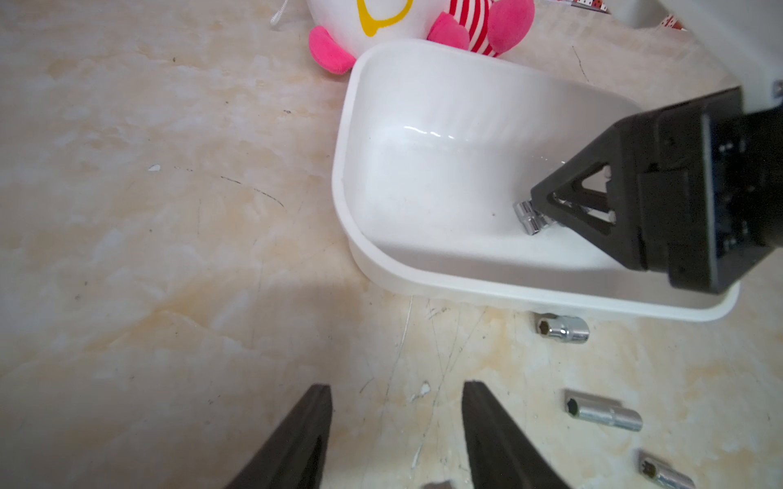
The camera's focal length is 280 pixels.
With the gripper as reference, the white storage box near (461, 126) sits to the right.
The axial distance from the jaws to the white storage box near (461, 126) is 7.6 inches.
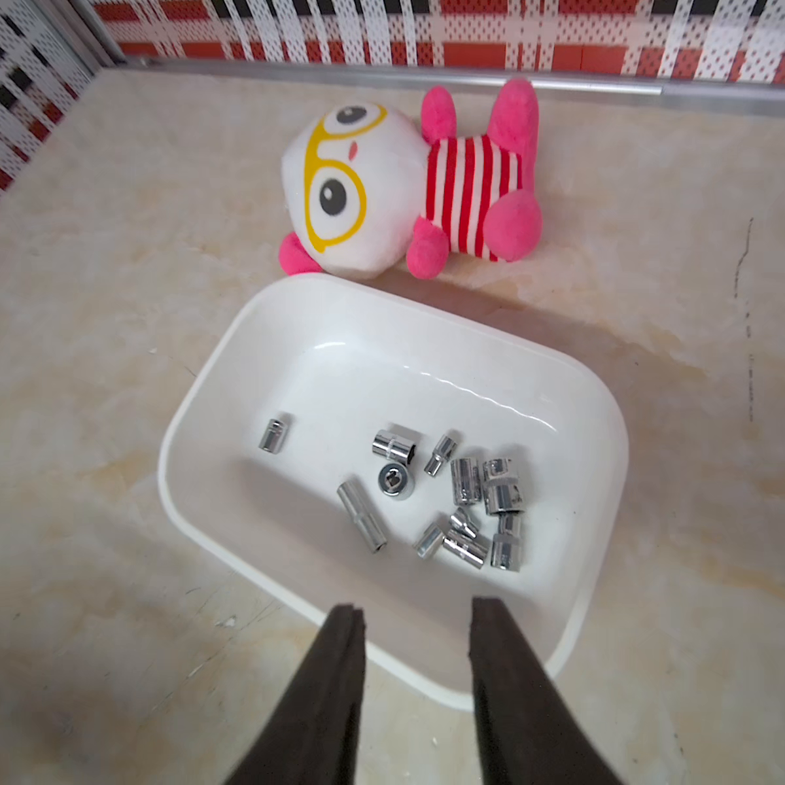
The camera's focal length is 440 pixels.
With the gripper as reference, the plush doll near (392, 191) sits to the left.
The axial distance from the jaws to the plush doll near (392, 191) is 10.3 inches.
